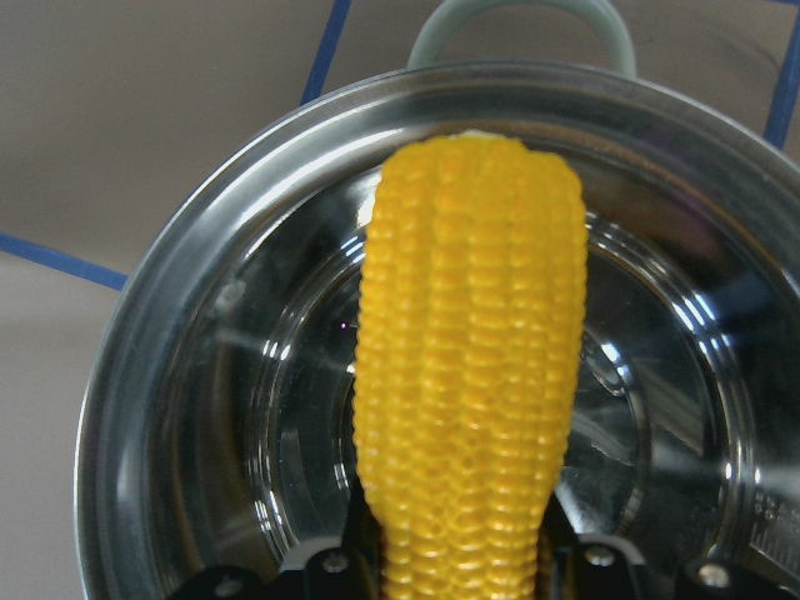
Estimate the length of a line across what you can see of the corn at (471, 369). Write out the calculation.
Physical span ≈ 5.2 cm
Edge pixels: (357, 361), (575, 378)
Span in pixels = √((575 − 357)² + (378 − 361)²) = 219 px
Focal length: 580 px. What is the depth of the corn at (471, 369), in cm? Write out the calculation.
Depth = focal length × physical span / span in pixels = 580 × 5.2 / 219 = 13.8 cm
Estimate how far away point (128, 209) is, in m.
0.340
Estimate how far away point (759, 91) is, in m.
0.281
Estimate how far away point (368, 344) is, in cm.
13.6
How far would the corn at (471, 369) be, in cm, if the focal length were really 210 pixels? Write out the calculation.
Depth = focal length × physical span / span in pixels = 210 × 5.2 / 219 = 5.0 cm
